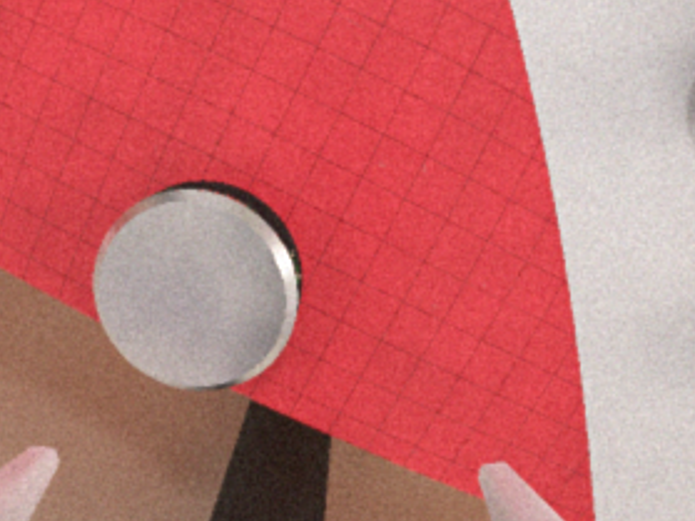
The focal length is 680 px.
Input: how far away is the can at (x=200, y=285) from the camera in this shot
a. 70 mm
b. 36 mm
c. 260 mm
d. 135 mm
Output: c
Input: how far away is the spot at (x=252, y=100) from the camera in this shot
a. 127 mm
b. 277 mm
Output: b
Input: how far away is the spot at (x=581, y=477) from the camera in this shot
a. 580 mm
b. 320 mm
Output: b
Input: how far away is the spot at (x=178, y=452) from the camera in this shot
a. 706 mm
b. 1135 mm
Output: a
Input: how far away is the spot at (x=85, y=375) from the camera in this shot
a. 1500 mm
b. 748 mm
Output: b
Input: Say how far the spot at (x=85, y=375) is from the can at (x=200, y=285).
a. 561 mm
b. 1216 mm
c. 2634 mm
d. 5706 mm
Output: a
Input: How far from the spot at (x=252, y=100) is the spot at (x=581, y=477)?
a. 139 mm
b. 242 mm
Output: b
